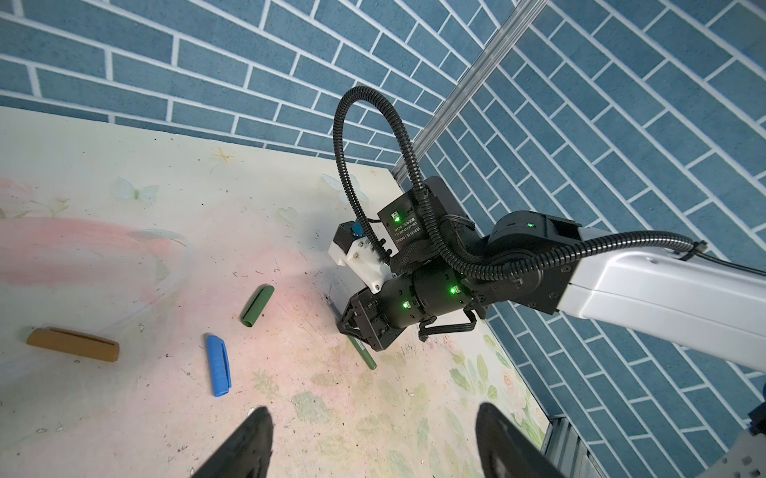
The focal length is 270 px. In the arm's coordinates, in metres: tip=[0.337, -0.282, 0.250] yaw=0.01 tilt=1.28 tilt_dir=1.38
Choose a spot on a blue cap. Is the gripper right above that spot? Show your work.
Blue cap: at (216, 347)
Where the gripper would land: below the picture
Gap right in the picture ~ -0.041 m
Gap up in the picture ~ 0.107 m
Picture right, in the arm's axes = (cos(yaw), sin(yaw)) = (cos(0.01), sin(0.01)) = (1.000, 0.010)
Picture up, in the arm's axes = (-sin(yaw), cos(yaw)) = (-0.010, 1.000)
Move = gap right * picture right + gap up * picture up = -0.041 * (1.000, 0.010) + 0.107 * (-0.010, 1.000) = (-0.042, 0.107) m
Target = tip + move = (0.337, -0.282) + (-0.042, 0.107) = (0.295, -0.175) m
Length of the move = sqrt((-0.042)**2 + 0.107**2) = 0.115 m
Lined up (within 0.02 m)? 0.115 >= 0.02, so no
